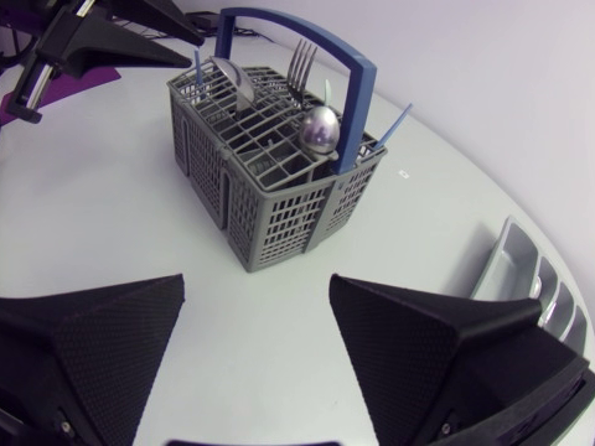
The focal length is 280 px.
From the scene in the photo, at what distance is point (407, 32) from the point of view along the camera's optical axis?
0.547 meters

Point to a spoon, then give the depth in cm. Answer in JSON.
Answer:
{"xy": [320, 124], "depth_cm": 18.6}

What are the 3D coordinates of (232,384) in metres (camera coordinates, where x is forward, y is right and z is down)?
(0.208, -0.051, 0.139)

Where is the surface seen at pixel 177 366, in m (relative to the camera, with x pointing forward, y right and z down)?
(0.205, -0.099, 0.126)

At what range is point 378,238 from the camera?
352mm

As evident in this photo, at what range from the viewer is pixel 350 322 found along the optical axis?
0.304 ft

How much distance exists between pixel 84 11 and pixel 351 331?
0.730 ft

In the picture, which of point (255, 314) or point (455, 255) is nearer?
point (255, 314)

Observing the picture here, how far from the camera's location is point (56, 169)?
0.988 ft

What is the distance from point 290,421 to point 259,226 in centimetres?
17.1

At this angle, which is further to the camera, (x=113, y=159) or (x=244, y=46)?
(x=244, y=46)

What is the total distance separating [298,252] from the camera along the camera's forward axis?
0.299m

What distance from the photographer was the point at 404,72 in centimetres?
61.4

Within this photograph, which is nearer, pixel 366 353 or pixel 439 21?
pixel 366 353

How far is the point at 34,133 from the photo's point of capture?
0.337 m

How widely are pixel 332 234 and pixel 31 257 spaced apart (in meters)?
0.368

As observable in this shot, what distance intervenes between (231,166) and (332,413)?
9.24 inches

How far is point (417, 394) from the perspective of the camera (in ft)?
0.181
